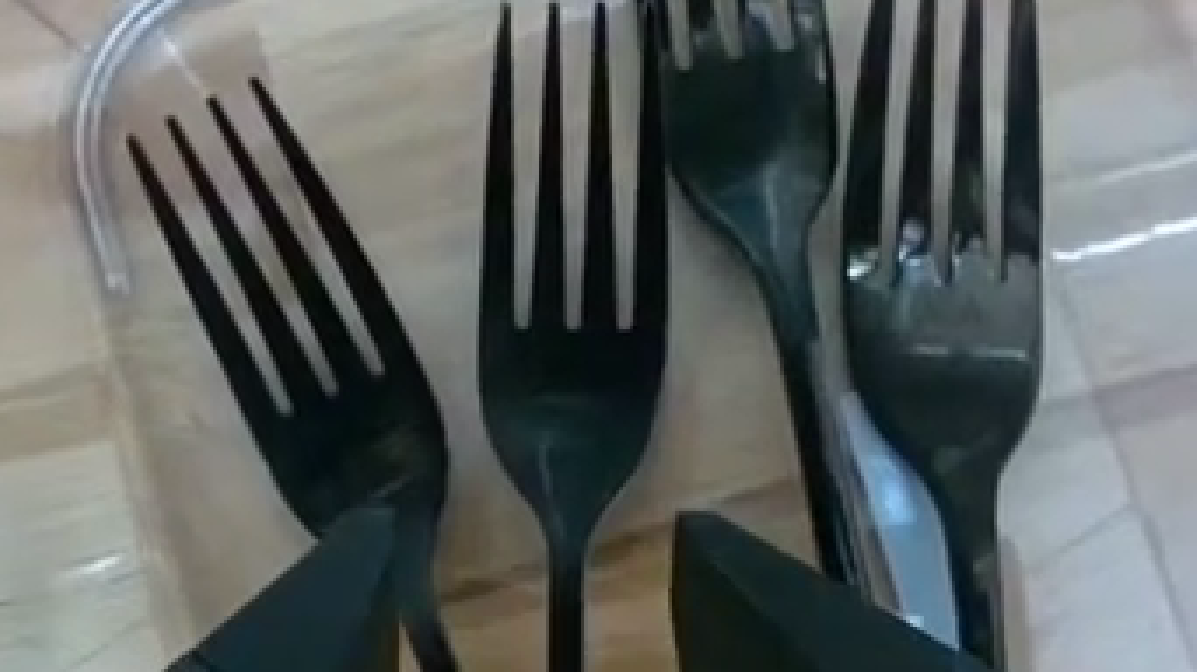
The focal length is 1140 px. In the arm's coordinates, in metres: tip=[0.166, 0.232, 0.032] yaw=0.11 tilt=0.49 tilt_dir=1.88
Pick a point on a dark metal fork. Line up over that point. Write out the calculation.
Dark metal fork: at (750, 106)
Going straight down, the gripper lands at: (547, 546)
Gap right in the picture ~ 0.027 m
Gap up in the picture ~ 0.055 m
Picture right, in the arm's axes = (cos(yaw), sin(yaw)) = (cos(0.11), sin(0.11)) = (0.994, 0.110)
Picture up, in the arm's axes = (-sin(yaw), cos(yaw)) = (-0.110, 0.994)
Move = gap right * picture right + gap up * picture up = 0.027 * (0.994, 0.110) + 0.055 * (-0.110, 0.994) = (0.021, 0.058) m
Goal = tip + move = (0.166, 0.232) + (0.021, 0.058) = (0.187, 0.290) m
Distance to move = sqrt(0.021**2 + 0.058**2) = 0.062 m
Lined up to begin with (within 0.02 m)? 0.062 >= 0.02, so no
